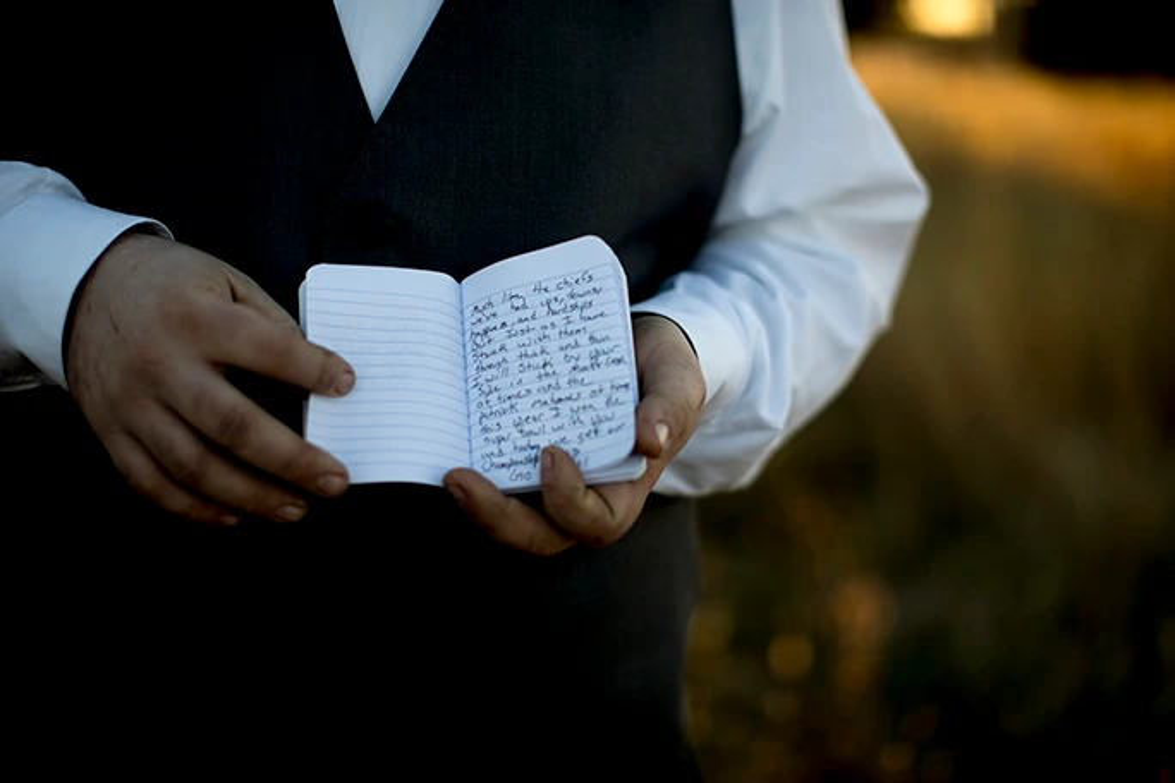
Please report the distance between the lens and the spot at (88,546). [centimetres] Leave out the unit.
73.1

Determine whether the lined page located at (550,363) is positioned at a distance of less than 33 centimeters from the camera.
no

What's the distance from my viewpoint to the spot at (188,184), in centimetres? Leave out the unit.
68.3

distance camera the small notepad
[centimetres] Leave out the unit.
64.7

